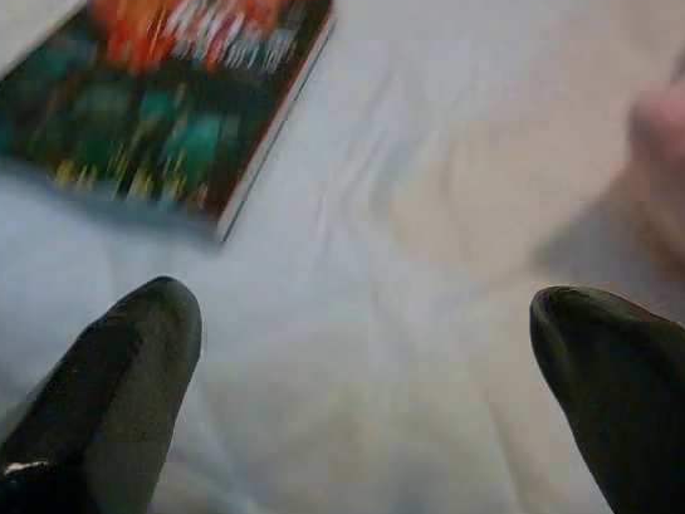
**Question:** What depth would a depth sensor at the camera report for pixel (184, 143)? Measure in millimetres.
**Answer:** About 233 mm.

**Question:** depth from camera for pixel (527, 28)
Measure in millimetres.
**Answer:** About 331 mm.

**Question:** quick q: pixel (392, 377) farther from cam than pixel (313, 79)? Yes or no?
**Answer:** No.

**Question:** which of pixel (161, 441) and pixel (444, 481) does the camera see from farther away
**Answer:** Pixel (444, 481).

